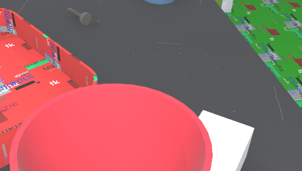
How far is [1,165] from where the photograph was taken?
282mm

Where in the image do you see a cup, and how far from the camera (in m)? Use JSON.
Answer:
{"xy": [111, 169], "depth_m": 0.237}

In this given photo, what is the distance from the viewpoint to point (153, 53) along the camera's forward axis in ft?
1.360

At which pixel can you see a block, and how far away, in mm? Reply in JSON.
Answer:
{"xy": [224, 160], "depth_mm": 254}

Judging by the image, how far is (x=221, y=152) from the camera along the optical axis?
26.0cm

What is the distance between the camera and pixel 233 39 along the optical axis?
445 mm

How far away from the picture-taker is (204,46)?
43.0 cm

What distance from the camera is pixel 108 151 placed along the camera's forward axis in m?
0.231

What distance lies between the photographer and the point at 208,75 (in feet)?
1.270

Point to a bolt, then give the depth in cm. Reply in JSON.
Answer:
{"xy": [82, 17], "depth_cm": 44.4}

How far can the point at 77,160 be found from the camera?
0.224 m
